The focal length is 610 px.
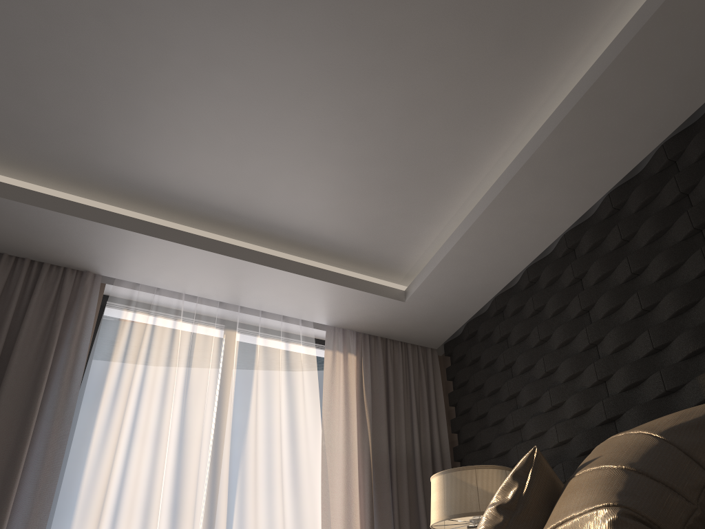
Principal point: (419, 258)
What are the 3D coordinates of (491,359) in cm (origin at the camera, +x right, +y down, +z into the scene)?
(48, 67, 403)

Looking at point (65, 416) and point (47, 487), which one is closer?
point (47, 487)

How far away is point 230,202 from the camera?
3400 millimetres

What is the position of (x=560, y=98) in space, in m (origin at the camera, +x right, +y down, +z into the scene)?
(0.67, -0.76, 2.88)

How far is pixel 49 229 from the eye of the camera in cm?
321

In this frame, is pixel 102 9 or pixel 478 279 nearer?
pixel 102 9

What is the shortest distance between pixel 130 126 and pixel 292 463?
2.18m

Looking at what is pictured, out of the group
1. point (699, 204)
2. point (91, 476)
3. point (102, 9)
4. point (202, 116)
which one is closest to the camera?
point (102, 9)

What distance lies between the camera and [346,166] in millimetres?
3201

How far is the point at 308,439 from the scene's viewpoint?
389 cm

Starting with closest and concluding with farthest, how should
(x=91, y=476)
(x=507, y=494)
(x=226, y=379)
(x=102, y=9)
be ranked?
1. (x=507, y=494)
2. (x=102, y=9)
3. (x=91, y=476)
4. (x=226, y=379)

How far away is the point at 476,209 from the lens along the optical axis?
3.38 metres

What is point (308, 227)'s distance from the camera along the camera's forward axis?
11.9 feet

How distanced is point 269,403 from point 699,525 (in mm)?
2975

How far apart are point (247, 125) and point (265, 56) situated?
43 centimetres

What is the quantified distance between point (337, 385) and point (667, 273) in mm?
2324

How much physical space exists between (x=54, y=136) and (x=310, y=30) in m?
1.40

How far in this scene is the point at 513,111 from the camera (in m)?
2.94

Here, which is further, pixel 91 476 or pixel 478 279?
pixel 478 279

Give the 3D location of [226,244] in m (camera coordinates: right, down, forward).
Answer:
(-1.13, -0.08, 3.56)

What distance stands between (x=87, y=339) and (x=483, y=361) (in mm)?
2425

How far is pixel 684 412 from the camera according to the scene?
154 centimetres

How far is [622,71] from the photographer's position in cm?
253
